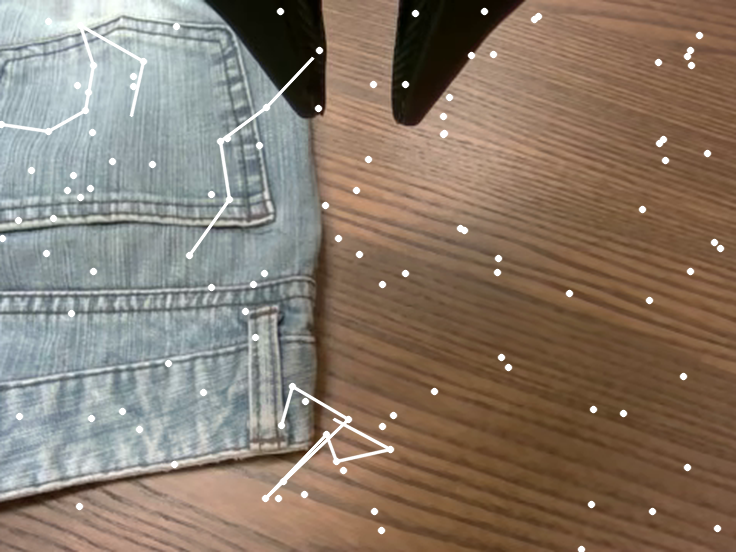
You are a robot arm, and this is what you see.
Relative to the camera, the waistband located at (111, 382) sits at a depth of 0.194 m.
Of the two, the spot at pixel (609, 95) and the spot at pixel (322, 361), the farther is the spot at pixel (609, 95).
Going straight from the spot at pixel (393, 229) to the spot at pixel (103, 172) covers 0.136 m.
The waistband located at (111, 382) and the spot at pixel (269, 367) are 0.063 m apart.
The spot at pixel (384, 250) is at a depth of 0.218 m.
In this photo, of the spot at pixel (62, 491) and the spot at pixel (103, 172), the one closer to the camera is the spot at pixel (62, 491).
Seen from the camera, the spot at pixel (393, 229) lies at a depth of 0.221 m.
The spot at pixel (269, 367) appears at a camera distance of 0.196 m.
